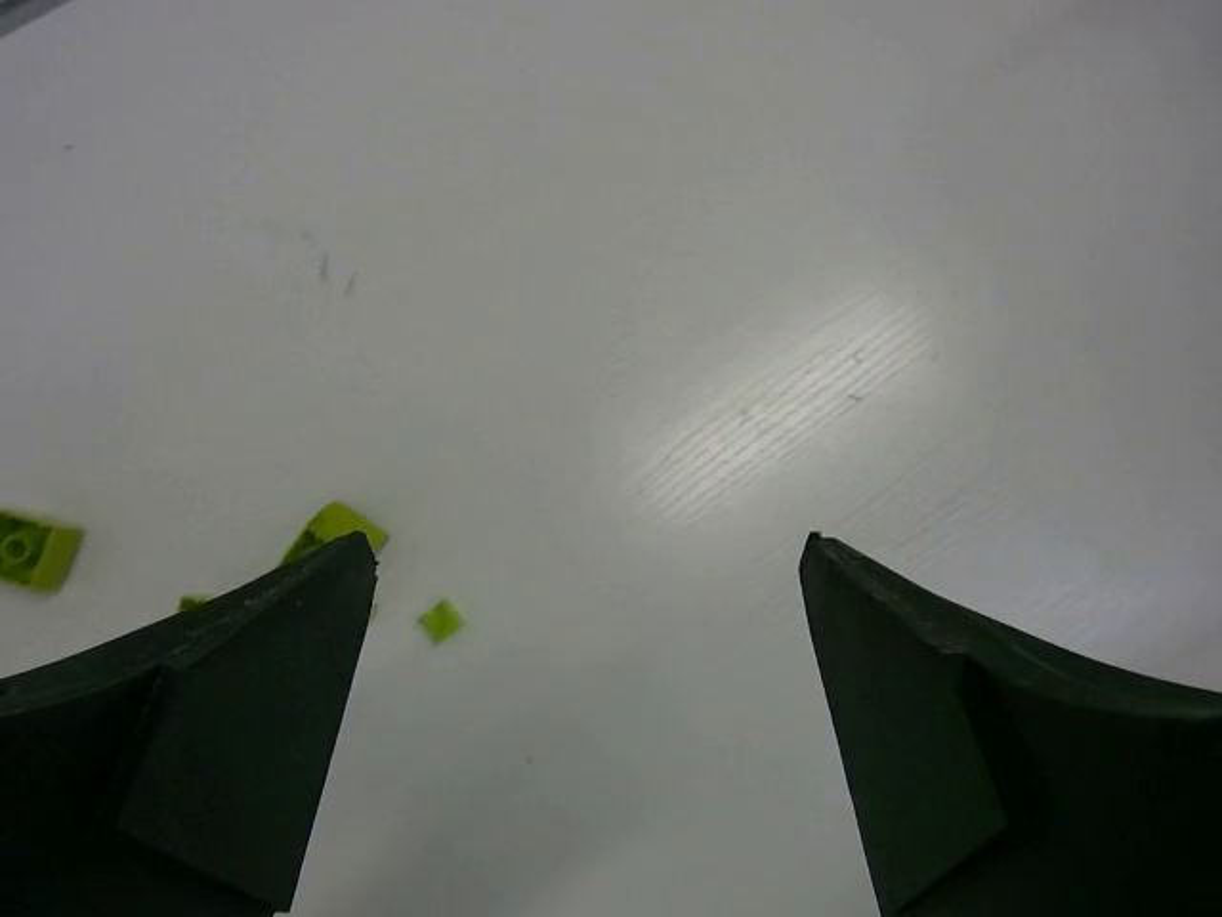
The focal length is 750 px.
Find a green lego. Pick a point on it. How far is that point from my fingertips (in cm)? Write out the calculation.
Where the fingertips would meet: at (584, 552), depth ≈ 14.9 cm
Green lego: at (41, 549), depth ≈ 35.7 cm
Forward = object depth - fingertip depth = 35.7 - 14.9 = 20.8 cm
Right of the fingertips ≈ -27.1 cm
Down from the fingertips ≈ 2.5 cm
Distance = √(forward² + right² + down²) = √(20.8² + (-27.1)² + 2.5²) = 34.3 cm
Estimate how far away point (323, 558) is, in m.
0.130
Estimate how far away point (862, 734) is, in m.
0.114
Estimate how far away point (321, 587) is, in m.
0.125
